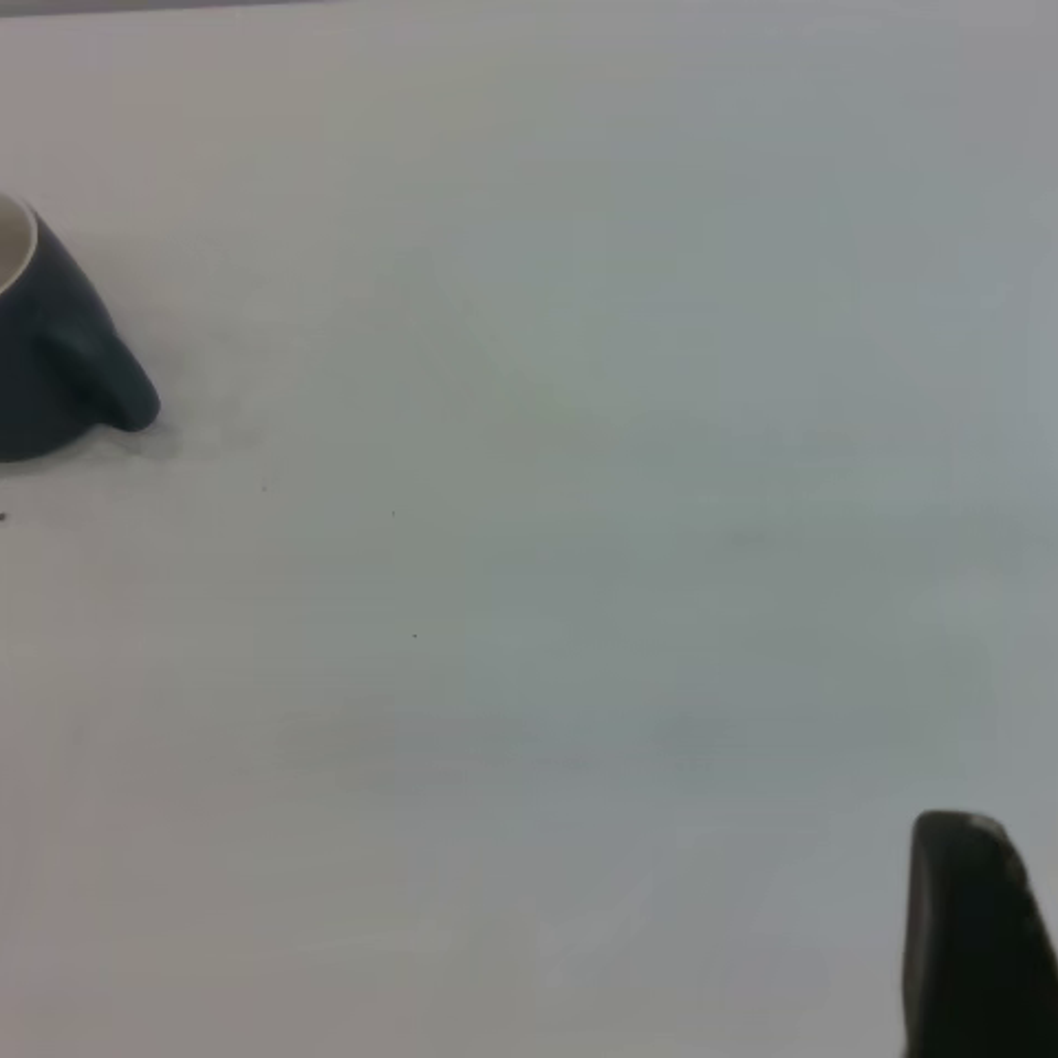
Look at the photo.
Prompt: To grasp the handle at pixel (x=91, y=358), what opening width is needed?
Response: 0.027 meters

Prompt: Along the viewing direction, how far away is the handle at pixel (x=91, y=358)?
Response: 0.543 meters

